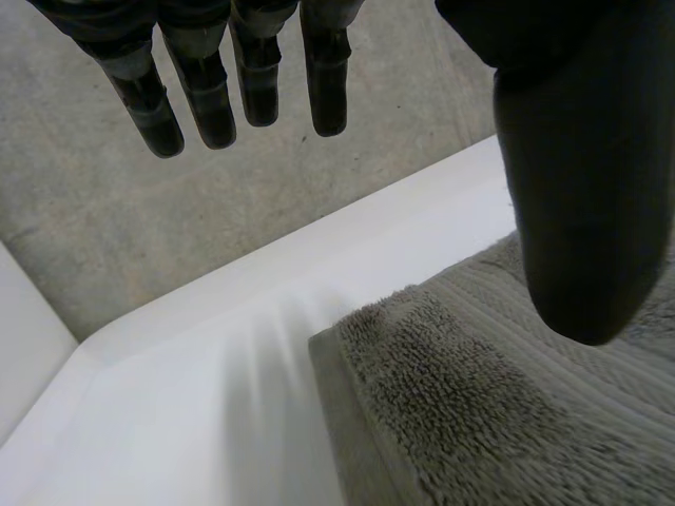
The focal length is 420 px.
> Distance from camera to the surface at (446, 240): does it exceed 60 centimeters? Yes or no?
No.
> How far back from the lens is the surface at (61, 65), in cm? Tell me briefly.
I'd estimate 43.3 centimeters.
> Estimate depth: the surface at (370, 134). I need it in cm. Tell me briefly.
About 53.4 centimeters from the camera.
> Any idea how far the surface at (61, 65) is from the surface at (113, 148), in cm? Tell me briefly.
That's roughly 9.3 centimeters.
